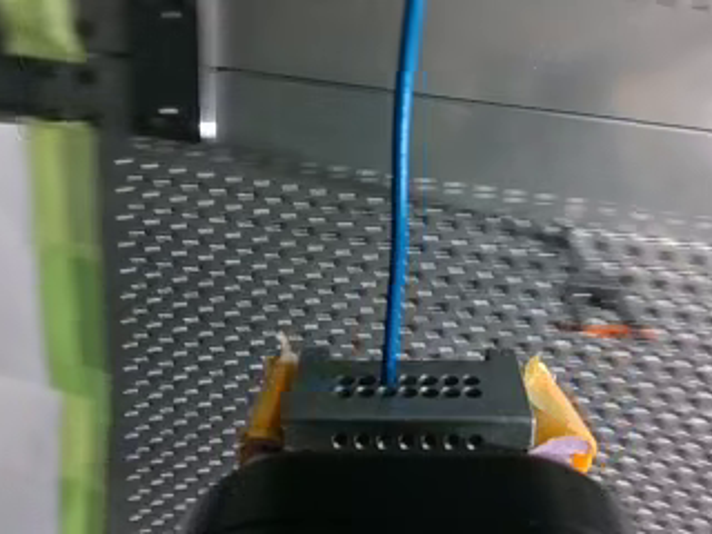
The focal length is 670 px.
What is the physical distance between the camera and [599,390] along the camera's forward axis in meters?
0.461

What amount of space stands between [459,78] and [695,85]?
141mm

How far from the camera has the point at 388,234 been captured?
0.458 metres

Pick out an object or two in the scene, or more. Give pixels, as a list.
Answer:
- black connector (406, 386)

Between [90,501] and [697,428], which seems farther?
[90,501]

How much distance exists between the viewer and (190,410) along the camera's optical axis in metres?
0.533

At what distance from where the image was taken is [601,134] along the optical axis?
41.4 cm

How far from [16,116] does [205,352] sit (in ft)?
0.692

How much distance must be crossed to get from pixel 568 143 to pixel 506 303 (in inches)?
4.50

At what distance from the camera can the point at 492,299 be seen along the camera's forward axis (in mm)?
457

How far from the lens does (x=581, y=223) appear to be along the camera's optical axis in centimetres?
43.1

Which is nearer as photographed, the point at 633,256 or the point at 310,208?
the point at 633,256

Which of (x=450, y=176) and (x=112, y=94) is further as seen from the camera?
(x=112, y=94)

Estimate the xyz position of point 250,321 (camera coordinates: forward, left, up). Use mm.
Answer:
(500, 78, -40)

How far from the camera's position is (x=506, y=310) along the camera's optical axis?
1.502 ft

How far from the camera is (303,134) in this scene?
45.1 cm

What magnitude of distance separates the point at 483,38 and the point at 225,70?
0.168 metres

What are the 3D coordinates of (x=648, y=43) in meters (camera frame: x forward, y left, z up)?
(0.394, -0.174, 0.133)
